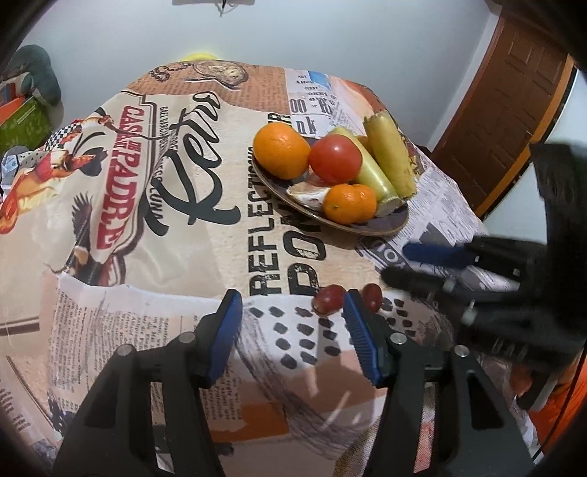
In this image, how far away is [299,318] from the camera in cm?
15.0

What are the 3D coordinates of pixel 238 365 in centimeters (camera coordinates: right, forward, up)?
(-3.5, 12.2, -8.1)

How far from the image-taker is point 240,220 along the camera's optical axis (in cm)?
19.4

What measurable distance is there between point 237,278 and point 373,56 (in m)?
1.583

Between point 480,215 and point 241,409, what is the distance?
146.0 centimetres

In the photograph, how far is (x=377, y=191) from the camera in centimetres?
21.6

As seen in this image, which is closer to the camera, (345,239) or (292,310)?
(292,310)

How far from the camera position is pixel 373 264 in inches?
7.98

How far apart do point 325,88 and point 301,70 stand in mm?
122

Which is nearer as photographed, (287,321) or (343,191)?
(287,321)

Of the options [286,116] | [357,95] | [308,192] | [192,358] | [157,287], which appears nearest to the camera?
[192,358]

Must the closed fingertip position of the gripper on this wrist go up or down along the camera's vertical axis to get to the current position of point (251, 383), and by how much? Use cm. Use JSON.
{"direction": "down", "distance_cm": 5.5}

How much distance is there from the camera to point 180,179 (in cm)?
20.2

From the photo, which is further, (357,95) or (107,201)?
(357,95)

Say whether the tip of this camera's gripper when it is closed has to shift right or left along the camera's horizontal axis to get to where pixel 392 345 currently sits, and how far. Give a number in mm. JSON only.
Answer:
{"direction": "right", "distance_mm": 36}

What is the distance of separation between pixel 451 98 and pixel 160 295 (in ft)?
7.970

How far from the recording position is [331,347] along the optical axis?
0.142 m

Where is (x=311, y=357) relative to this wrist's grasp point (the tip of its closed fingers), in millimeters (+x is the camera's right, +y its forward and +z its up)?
(11, 4, -46)

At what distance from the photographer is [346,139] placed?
0.634ft

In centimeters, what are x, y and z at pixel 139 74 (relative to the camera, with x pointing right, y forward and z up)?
(-80.9, 73.1, 84.6)

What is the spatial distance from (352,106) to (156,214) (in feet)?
1.448

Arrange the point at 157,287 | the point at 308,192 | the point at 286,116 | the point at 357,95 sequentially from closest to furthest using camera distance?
the point at 157,287 → the point at 308,192 → the point at 286,116 → the point at 357,95

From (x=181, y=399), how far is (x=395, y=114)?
6.505ft

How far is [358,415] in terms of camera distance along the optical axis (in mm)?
109

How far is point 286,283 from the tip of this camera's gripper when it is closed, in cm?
3.5

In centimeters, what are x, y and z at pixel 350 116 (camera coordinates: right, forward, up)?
(11.3, 40.0, 24.2)

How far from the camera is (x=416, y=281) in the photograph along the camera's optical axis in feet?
0.388
